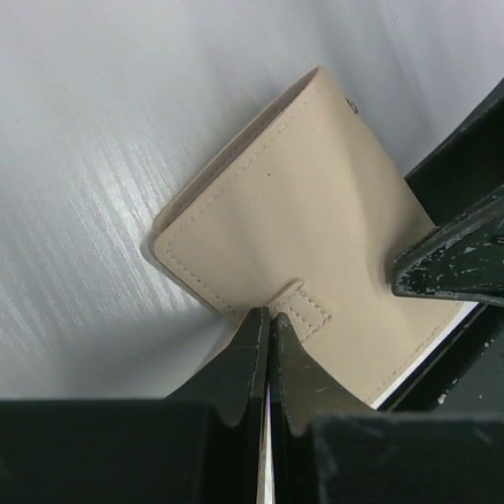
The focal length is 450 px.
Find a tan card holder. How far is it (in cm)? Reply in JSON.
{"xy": [295, 222], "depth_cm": 14.2}
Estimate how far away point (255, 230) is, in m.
0.14
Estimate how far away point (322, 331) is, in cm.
15.5
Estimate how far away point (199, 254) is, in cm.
13.7
